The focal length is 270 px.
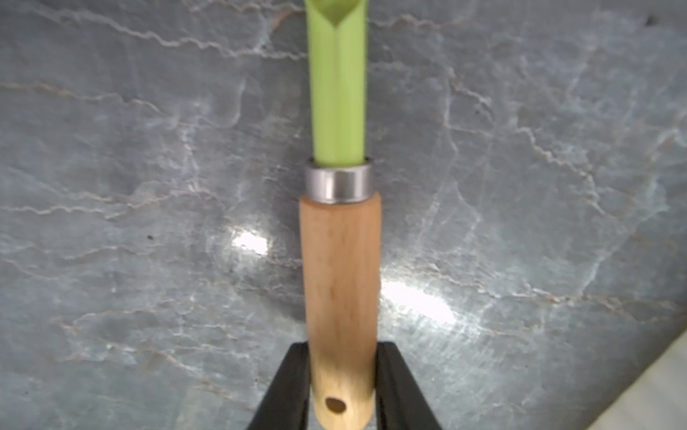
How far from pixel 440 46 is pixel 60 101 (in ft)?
0.346

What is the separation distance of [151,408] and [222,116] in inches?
5.22

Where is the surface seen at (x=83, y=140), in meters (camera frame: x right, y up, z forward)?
(-0.076, 0.021, 0.076)

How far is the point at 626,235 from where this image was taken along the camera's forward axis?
0.324 ft

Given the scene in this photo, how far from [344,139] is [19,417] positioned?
0.192 m

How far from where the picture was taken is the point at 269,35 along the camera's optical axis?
0.068 metres

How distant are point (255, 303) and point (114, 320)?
0.182ft

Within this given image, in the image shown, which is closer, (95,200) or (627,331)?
(95,200)

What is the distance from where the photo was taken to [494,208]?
0.302 ft

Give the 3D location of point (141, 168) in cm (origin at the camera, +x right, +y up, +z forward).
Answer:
(-6.2, 1.3, 8.0)

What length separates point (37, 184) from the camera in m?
0.080

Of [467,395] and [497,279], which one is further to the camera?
[467,395]

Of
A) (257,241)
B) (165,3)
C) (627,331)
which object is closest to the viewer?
(165,3)

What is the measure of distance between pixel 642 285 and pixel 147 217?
0.603ft

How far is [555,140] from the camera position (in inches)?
3.30

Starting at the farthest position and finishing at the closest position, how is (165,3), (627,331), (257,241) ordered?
1. (627,331)
2. (257,241)
3. (165,3)

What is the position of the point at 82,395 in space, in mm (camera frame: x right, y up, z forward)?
(-116, -75, 119)

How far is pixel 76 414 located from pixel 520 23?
223 millimetres

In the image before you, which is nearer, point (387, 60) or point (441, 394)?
point (387, 60)

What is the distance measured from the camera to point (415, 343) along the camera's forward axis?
0.115 metres

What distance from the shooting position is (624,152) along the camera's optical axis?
0.086 meters

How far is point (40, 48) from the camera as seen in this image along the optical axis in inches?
2.60

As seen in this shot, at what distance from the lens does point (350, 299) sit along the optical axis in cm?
7.5
